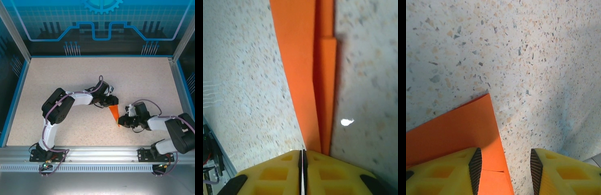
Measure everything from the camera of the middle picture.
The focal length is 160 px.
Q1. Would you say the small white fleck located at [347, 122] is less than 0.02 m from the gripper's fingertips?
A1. No

